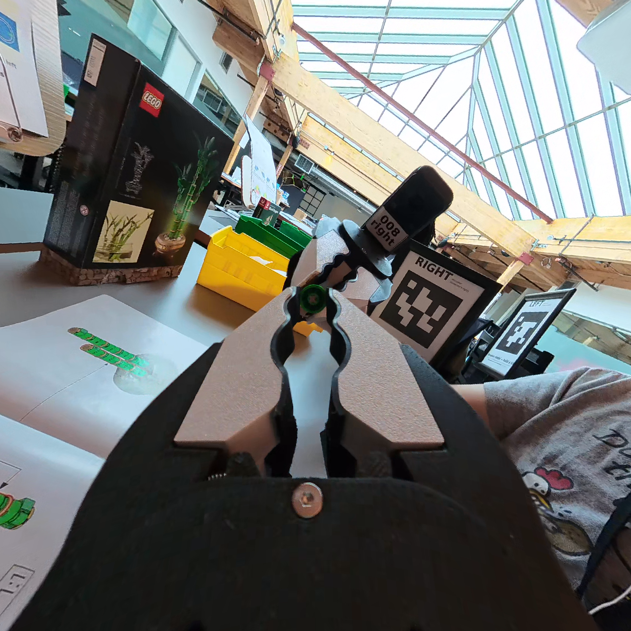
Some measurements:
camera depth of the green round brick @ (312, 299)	14.7 centimetres
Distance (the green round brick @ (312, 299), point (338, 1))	712.0 centimetres
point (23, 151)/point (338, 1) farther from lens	point (338, 1)
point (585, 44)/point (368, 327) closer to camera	point (368, 327)
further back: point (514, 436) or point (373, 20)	point (373, 20)
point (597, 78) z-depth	375.0 centimetres
